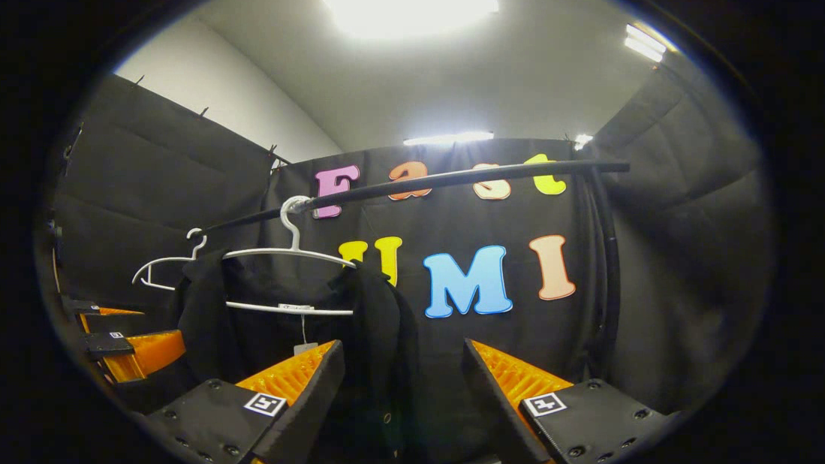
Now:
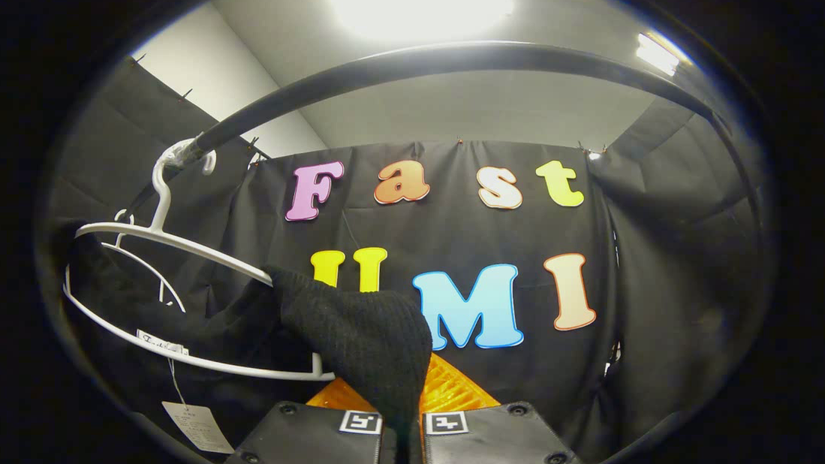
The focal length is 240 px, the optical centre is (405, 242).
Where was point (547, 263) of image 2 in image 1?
[532, 244]
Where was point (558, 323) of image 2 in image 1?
[542, 294]
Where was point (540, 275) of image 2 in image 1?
[526, 253]
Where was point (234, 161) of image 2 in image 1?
[257, 168]
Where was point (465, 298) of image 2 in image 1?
[465, 274]
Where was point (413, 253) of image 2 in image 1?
[422, 239]
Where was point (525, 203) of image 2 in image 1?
[513, 193]
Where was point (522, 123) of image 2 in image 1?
[518, 110]
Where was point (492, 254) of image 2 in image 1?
[486, 238]
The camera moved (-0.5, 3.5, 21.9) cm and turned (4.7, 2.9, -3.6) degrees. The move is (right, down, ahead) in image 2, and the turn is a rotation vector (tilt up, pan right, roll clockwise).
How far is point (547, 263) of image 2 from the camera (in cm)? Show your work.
Same point in image 1: (532, 244)
Lens distortion: too large to triangulate
Depth by eye ≈ 70.9 cm
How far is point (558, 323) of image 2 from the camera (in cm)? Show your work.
Same point in image 1: (542, 294)
Lens distortion: too large to triangulate
Depth by eye ≈ 61.1 cm
